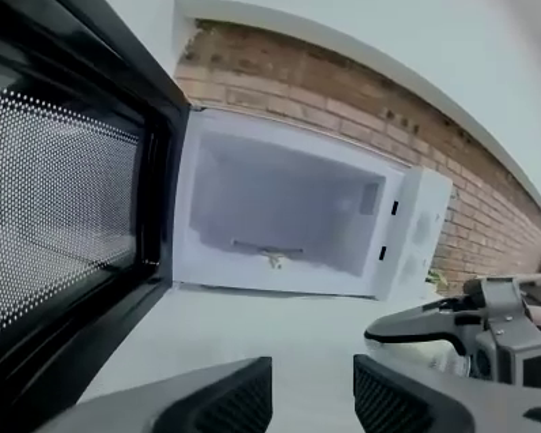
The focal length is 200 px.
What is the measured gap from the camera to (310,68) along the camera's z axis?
627 millimetres

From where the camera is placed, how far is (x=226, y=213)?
539 mm

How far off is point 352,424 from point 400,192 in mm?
327

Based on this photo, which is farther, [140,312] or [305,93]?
[305,93]

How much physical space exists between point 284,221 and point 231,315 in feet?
1.133

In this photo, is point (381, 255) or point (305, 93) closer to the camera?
point (381, 255)

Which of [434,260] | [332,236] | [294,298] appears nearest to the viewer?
[294,298]

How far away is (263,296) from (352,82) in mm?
752

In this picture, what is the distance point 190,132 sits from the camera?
264mm

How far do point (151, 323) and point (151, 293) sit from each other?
32 mm

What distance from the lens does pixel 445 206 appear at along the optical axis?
0.274 metres

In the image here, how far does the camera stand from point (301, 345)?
0.644 ft

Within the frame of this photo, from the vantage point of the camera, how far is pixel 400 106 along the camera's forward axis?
2.203 ft

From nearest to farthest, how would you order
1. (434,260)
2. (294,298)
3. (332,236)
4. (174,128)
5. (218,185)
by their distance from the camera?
(174,128), (294,298), (332,236), (218,185), (434,260)

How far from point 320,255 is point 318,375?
32.0 cm

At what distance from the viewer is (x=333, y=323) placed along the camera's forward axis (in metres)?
0.245

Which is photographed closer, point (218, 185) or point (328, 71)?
point (218, 185)

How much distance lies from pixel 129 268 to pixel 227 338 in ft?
0.406

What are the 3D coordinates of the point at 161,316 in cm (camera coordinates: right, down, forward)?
(-12.9, 10.7, 20.9)

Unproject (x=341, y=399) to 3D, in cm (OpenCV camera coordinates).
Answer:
(5.4, 15.2, 12.1)

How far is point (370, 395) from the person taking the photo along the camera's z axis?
2.66 inches

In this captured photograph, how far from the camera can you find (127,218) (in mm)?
188

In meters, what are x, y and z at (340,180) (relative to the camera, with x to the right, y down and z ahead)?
(0.161, -0.088, 0.465)
